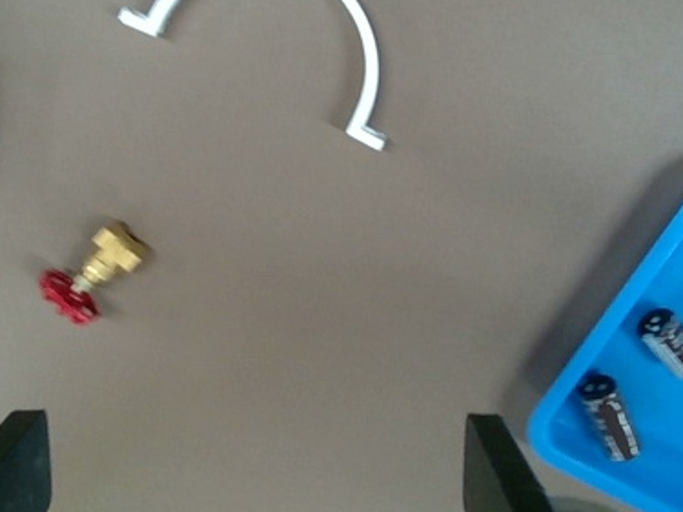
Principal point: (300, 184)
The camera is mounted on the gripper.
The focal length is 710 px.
1. In the camera frame (x right, y down, z forward), what are the coordinates of the capacitor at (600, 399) if the origin is placed at the point where the gripper's fingertips meet? Use m.
(0.234, 0.099, 0.361)
2. Relative to the point where the closed fingertips meet, find the position of the white curved bracket along the camera axes x right, y down, z forward. Give the answer in m.
(-0.089, -0.170, 0.308)
